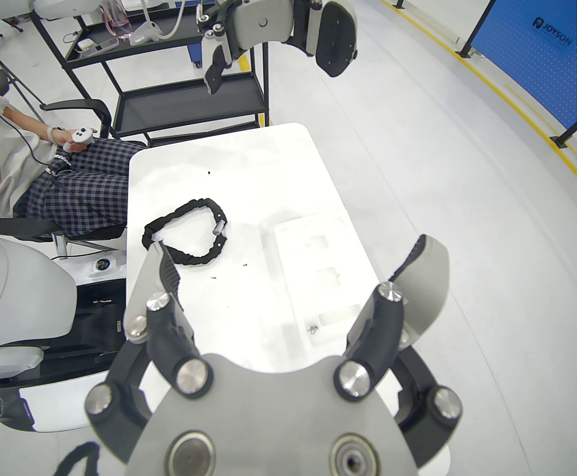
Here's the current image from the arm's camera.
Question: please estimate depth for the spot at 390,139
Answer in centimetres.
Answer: 164.8 cm

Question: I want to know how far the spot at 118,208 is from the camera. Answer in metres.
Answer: 0.697 m

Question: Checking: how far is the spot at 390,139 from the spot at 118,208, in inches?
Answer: 71.2 in

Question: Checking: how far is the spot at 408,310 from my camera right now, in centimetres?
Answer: 8.2 cm

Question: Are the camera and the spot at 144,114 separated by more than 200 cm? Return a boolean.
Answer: false

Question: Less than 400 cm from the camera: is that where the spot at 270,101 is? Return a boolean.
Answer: true

